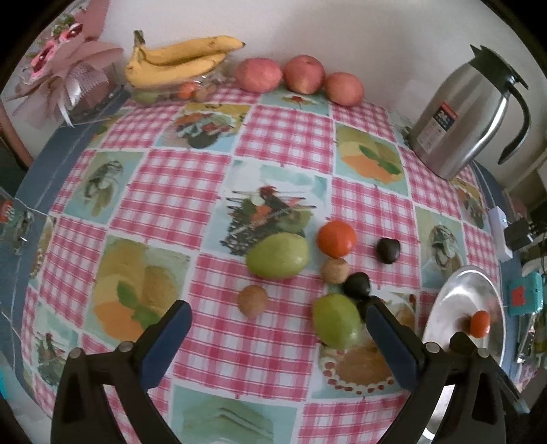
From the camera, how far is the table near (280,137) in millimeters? 255 millimetres
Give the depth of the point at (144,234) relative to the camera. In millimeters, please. 190 millimetres
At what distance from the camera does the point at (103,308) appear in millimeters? 154 millimetres
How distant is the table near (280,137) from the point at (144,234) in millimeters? 205 millimetres
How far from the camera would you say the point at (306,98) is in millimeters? 311 millimetres
